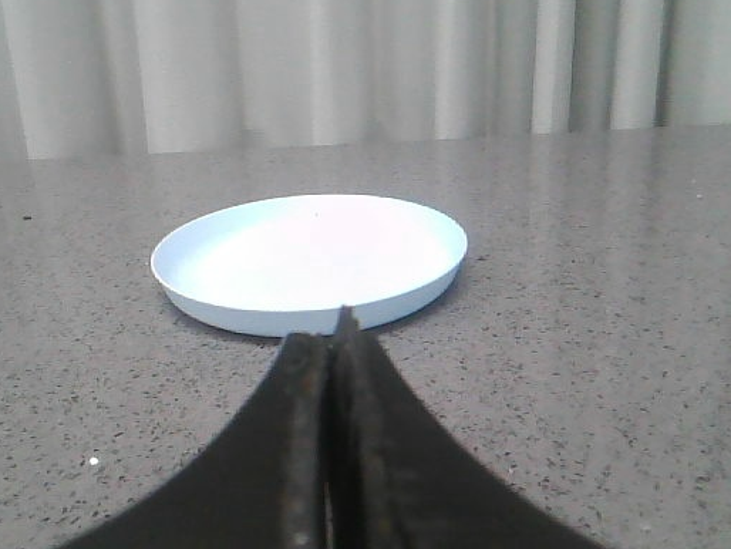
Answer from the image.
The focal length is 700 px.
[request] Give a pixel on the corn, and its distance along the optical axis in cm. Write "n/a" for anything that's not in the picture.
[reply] n/a
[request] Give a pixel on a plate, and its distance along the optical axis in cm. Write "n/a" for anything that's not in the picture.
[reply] (307, 259), 44 cm
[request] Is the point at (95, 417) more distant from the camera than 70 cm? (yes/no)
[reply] no
